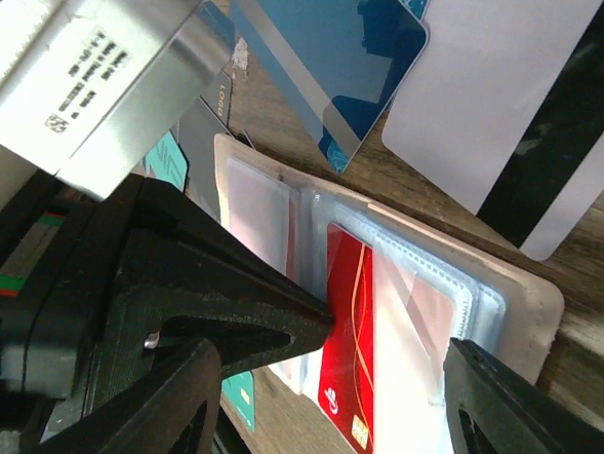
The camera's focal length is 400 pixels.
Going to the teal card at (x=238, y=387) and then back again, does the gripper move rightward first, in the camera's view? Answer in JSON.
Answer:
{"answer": "no"}
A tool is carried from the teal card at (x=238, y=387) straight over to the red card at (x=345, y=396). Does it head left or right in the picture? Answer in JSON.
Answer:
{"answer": "right"}
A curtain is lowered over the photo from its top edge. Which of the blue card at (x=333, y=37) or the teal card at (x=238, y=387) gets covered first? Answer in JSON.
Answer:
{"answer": "the blue card"}
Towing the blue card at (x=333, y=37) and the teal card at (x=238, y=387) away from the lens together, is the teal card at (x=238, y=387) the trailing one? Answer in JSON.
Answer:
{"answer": "no"}
